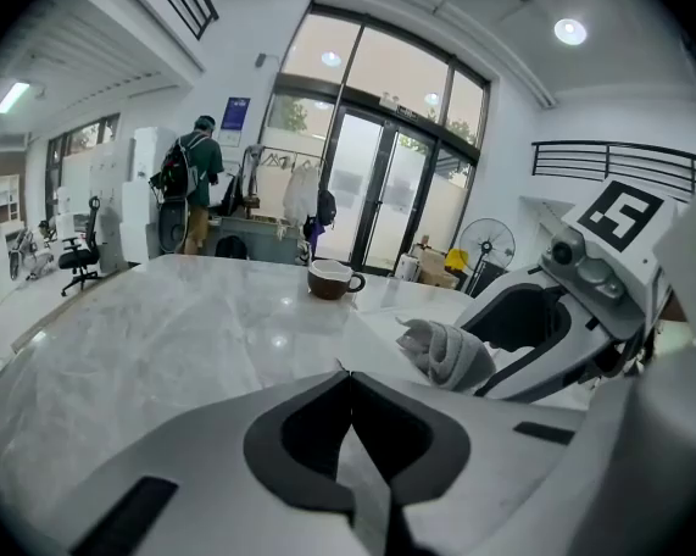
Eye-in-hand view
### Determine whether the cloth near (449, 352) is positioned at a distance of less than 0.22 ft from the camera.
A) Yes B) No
B) No

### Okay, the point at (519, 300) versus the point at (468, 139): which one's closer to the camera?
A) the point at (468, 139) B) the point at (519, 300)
B) the point at (519, 300)

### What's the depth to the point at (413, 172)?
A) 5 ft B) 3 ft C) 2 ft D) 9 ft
D) 9 ft

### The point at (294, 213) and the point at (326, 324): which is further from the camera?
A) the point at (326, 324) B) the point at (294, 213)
B) the point at (294, 213)

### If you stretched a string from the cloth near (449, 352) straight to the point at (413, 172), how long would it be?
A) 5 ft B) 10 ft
B) 10 ft

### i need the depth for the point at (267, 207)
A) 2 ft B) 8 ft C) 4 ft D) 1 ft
B) 8 ft

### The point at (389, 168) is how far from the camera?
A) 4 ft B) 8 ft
B) 8 ft

